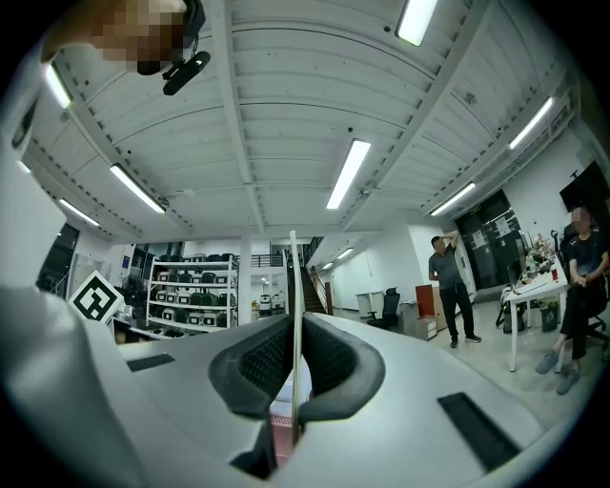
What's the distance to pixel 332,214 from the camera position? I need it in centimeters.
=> 327
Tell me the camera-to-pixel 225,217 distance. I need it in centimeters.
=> 299
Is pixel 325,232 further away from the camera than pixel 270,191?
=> yep
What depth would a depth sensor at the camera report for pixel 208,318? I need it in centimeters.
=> 233
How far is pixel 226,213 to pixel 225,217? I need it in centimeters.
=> 22
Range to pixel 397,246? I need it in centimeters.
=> 317
